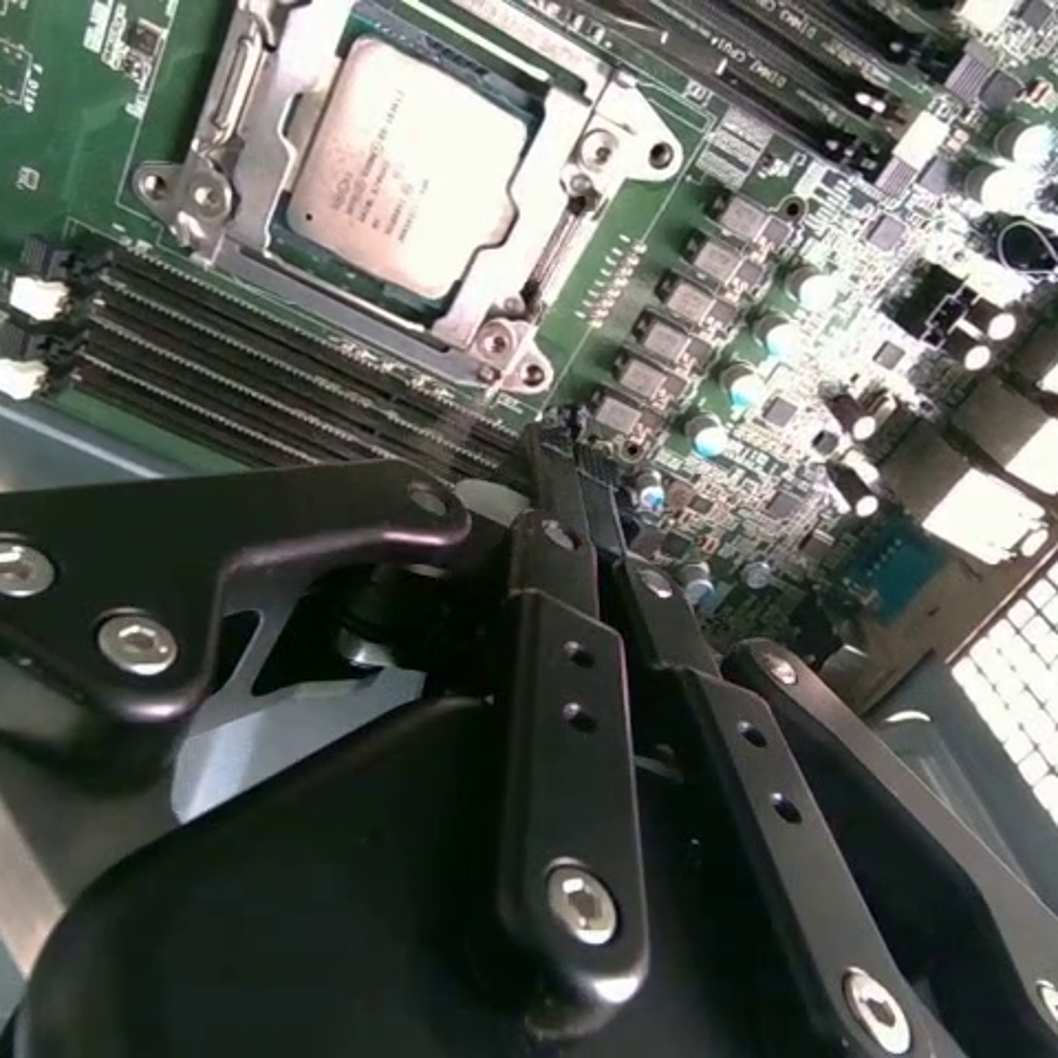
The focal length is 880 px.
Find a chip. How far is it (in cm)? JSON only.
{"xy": [408, 170], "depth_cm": 18.0}
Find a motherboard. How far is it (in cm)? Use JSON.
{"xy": [750, 243], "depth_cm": 19.4}
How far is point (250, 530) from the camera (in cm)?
9.1
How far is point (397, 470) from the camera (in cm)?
11.5
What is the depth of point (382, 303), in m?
0.200
